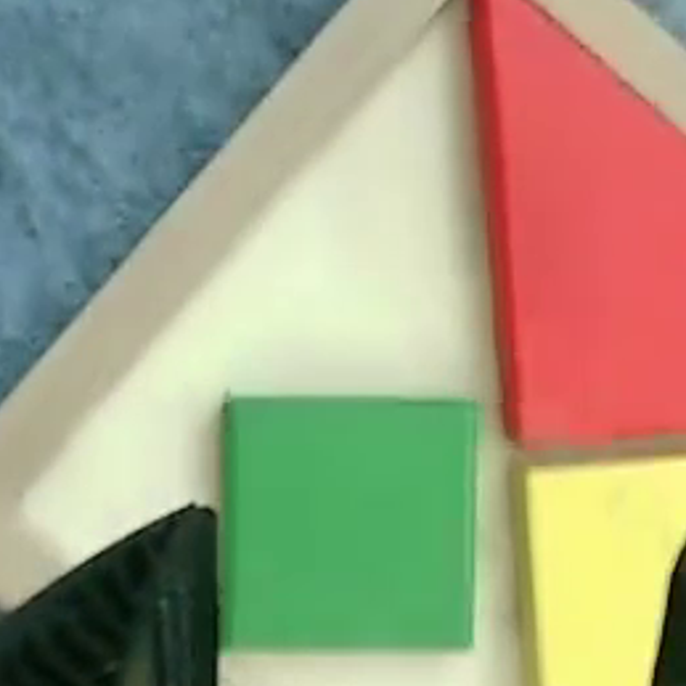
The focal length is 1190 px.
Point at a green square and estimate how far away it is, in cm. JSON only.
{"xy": [345, 523], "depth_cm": 16.3}
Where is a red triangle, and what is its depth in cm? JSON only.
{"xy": [634, 252], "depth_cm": 16.6}
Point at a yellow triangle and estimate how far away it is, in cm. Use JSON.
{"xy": [605, 597], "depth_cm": 16.6}
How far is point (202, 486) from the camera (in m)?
0.171
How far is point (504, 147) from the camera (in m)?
0.165
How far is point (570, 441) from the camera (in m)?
0.165
